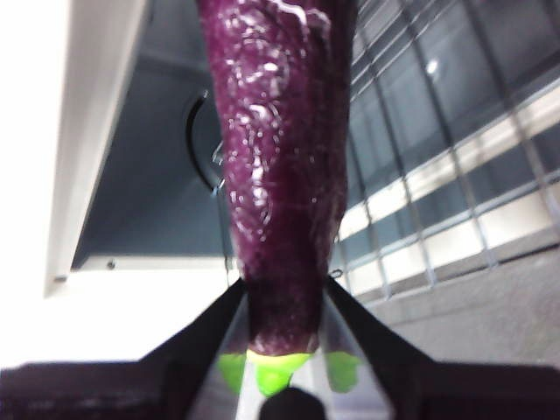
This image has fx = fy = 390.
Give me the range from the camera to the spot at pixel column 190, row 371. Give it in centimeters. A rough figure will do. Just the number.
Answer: 7
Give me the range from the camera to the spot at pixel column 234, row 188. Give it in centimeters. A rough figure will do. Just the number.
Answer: 10
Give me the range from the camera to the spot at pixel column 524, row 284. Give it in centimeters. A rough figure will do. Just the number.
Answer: 19
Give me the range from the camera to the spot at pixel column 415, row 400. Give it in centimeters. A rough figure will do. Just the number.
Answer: 6
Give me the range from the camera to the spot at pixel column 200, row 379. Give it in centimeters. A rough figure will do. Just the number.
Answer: 7
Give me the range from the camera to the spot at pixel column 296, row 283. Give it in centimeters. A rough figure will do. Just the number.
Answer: 11
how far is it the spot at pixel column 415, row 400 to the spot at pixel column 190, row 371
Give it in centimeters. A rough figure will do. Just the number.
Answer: 4
